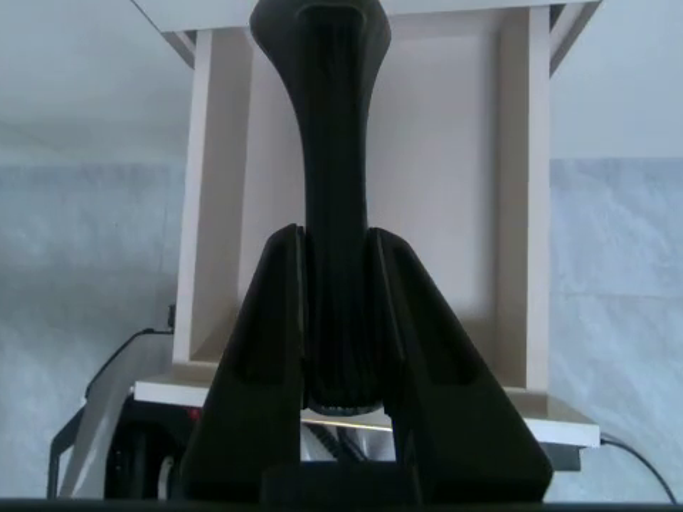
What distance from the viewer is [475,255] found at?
23.52 inches

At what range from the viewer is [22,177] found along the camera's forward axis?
112.7 centimetres

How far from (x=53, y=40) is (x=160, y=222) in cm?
64.6

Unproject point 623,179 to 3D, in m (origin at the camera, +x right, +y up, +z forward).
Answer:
(0.545, 0.148, 0.948)

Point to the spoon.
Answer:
(333, 157)

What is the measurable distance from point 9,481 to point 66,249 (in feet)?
1.978

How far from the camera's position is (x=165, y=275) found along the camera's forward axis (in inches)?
42.09

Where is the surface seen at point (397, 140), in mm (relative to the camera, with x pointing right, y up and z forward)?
(73, 151, 618)

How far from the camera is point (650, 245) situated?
93.6cm

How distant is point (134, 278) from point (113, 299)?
7.6 cm

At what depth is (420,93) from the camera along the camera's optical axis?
594 millimetres

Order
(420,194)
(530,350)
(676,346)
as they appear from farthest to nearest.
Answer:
(676,346), (420,194), (530,350)

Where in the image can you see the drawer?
(216, 214)

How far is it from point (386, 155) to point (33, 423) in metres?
1.103

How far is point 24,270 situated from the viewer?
1.122m

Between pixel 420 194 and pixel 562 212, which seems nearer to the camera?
pixel 420 194

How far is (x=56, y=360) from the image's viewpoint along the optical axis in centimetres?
110.0

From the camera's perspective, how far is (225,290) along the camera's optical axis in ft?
1.768

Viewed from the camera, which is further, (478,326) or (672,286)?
(672,286)
